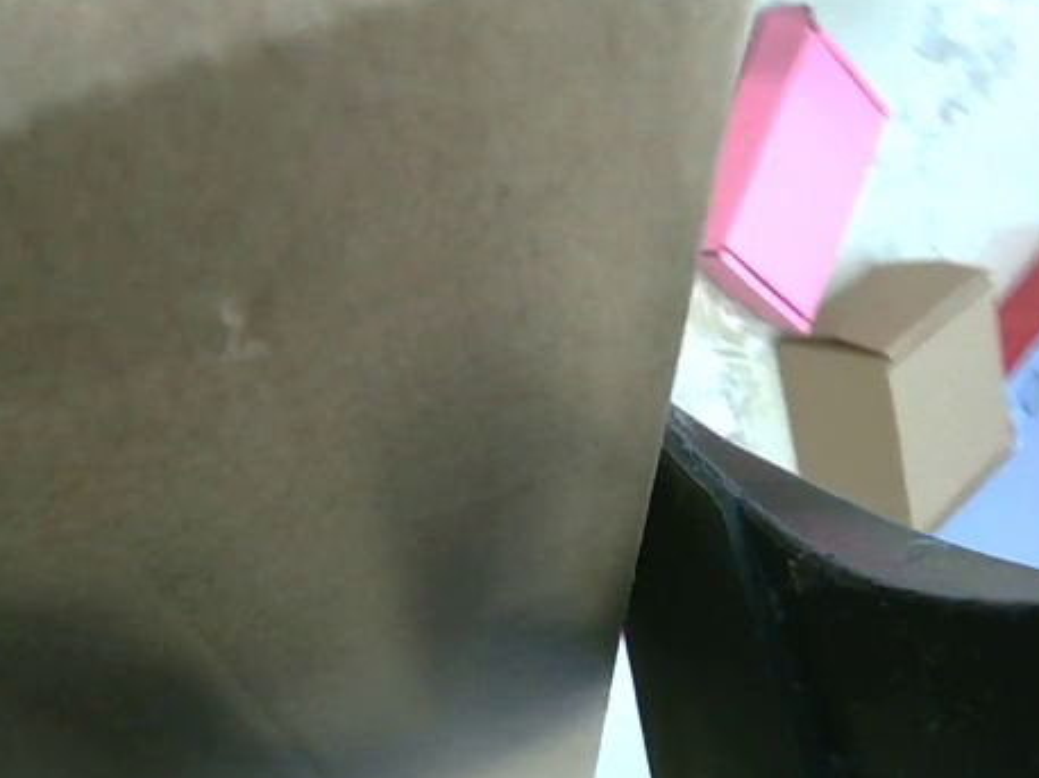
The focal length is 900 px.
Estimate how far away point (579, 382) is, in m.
0.065
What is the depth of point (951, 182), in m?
0.549
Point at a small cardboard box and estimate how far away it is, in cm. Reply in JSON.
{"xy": [892, 386], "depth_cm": 42.1}
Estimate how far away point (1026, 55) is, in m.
0.588
